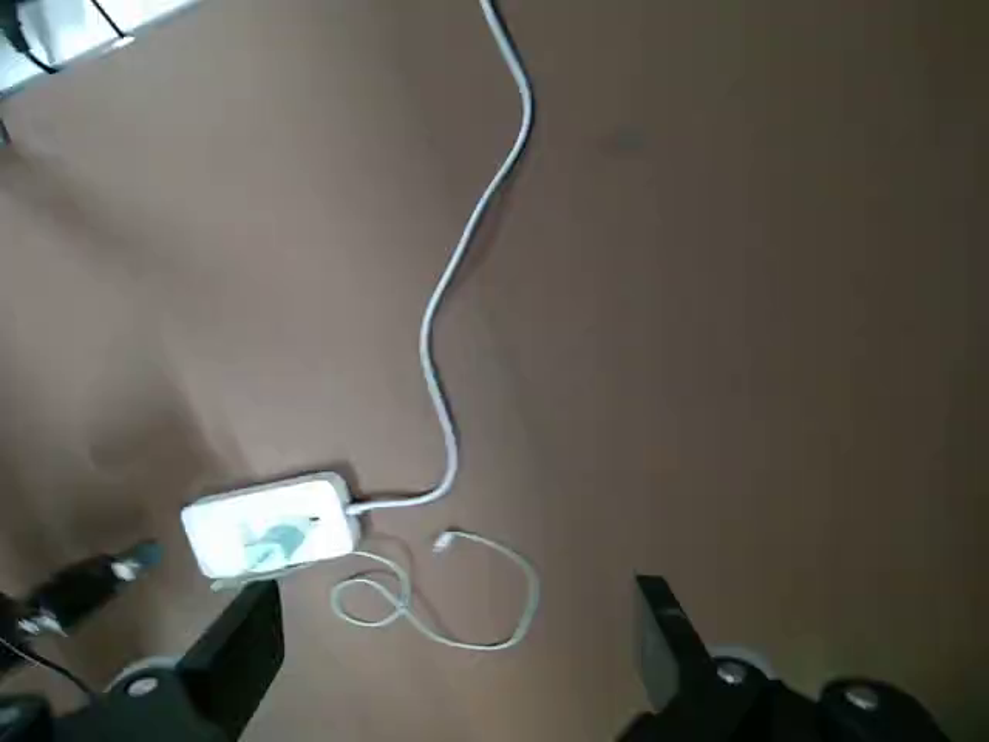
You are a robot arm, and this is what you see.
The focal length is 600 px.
> Can I get the width of the phone charger? Measure in inches. Tell me briefly.
About 3.8 in, judging by the image.
> What's the camera depth reading for the phone charger? Measure in inches. Answer in a sentence.
The phone charger sits about 25.1 in away.
